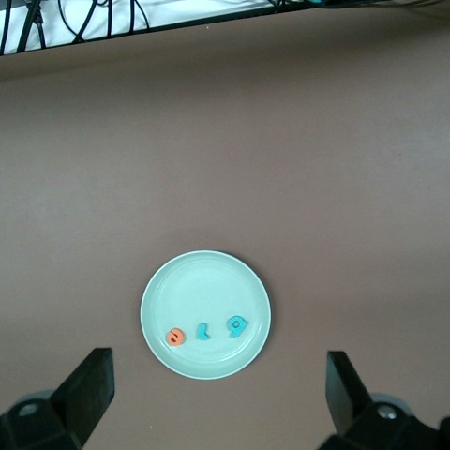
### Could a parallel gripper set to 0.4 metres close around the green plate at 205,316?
Yes

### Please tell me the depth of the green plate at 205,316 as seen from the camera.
Around 57.2 centimetres

